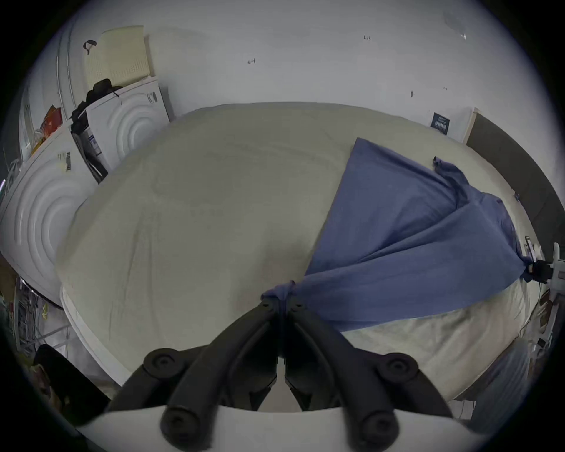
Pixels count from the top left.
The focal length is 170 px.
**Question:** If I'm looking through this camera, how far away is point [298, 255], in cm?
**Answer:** 18.0 centimeters

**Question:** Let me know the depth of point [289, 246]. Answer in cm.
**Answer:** 18.7 centimeters

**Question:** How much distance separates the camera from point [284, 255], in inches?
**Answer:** 7.1 inches

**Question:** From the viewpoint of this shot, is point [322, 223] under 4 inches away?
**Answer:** no

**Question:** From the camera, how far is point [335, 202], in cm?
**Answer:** 22.0 centimeters

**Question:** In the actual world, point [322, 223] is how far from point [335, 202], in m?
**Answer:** 0.040 meters

